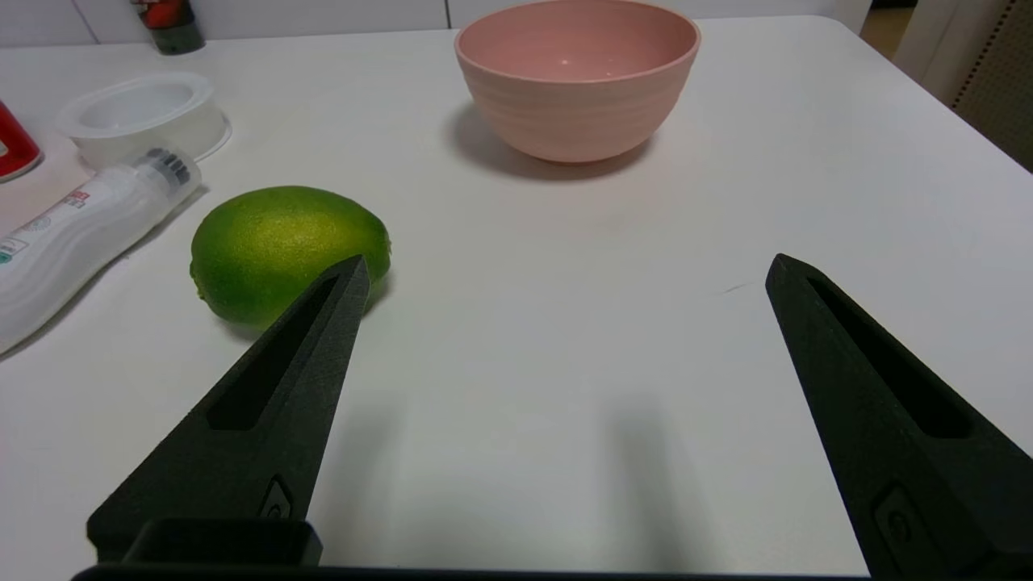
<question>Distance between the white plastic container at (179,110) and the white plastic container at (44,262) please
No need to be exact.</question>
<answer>roughly 16 centimeters</answer>
